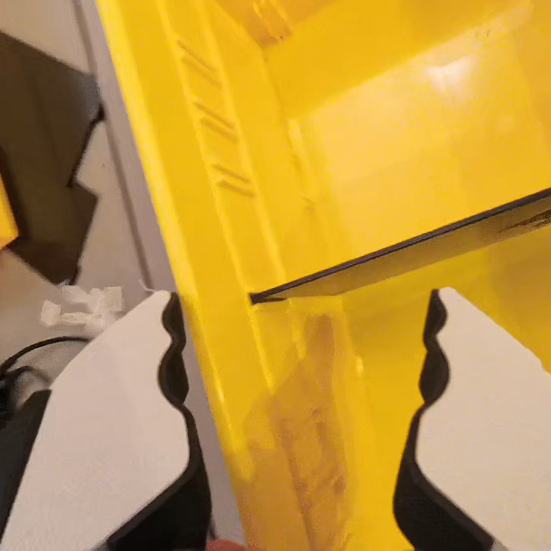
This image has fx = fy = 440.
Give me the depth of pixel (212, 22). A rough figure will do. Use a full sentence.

Pixel (212, 22) lies at roughly 20cm from the camera.

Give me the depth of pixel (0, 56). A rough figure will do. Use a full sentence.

Pixel (0, 56) lies at roughly 34cm from the camera.

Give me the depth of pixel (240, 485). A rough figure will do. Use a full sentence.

Pixel (240, 485) lies at roughly 13cm from the camera.

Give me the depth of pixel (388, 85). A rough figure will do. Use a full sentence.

Pixel (388, 85) lies at roughly 21cm from the camera.

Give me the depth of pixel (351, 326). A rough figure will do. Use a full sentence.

Pixel (351, 326) lies at roughly 22cm from the camera.

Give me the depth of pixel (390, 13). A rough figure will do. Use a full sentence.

Pixel (390, 13) lies at roughly 21cm from the camera.

